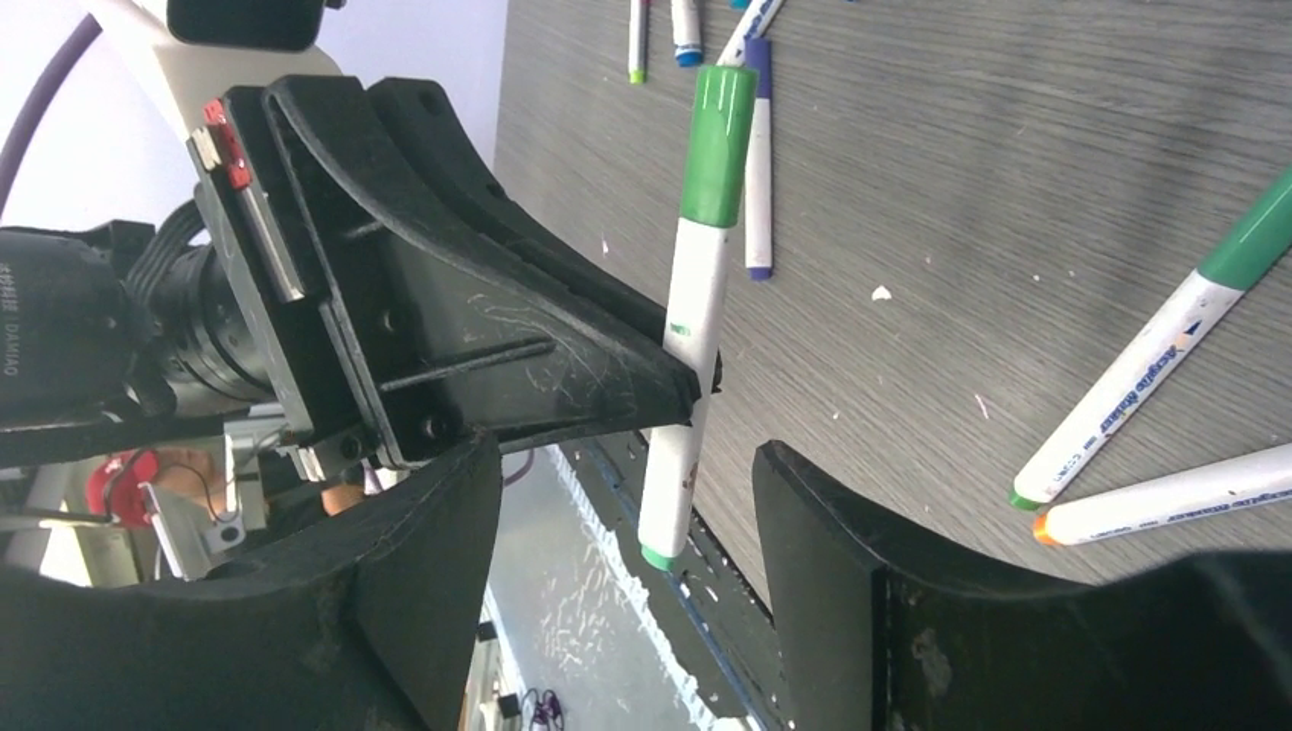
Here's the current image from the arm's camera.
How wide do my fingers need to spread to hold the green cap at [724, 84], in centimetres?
1.1 centimetres
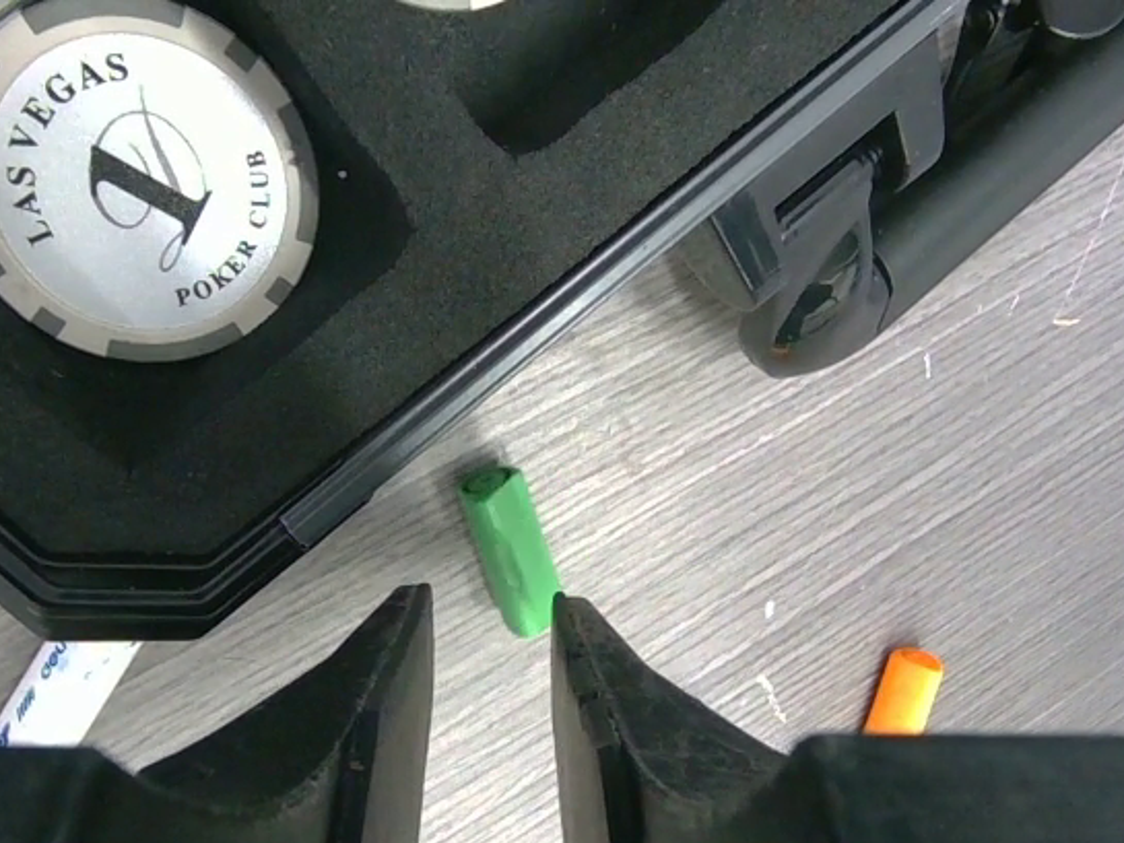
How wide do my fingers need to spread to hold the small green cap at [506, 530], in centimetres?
1.2 centimetres
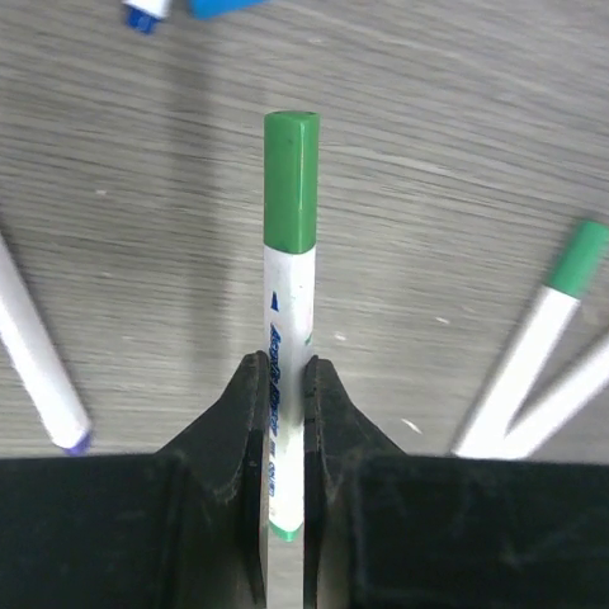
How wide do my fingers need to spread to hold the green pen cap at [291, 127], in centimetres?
1.1 centimetres
